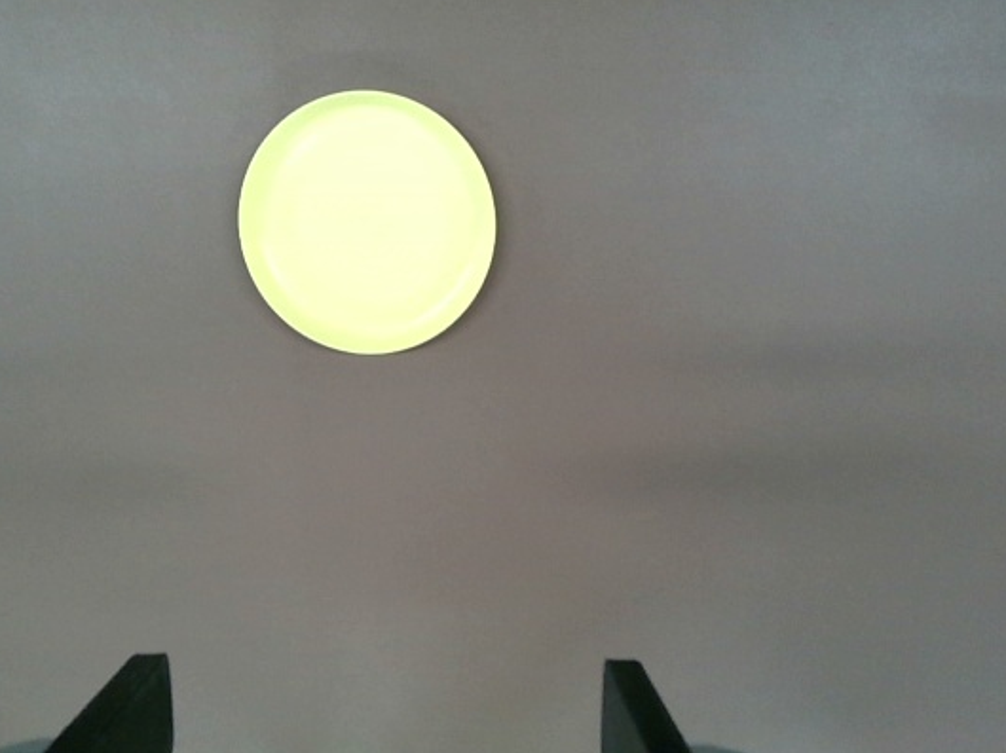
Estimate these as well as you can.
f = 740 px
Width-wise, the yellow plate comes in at 184 mm.
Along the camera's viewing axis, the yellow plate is 541 mm out.
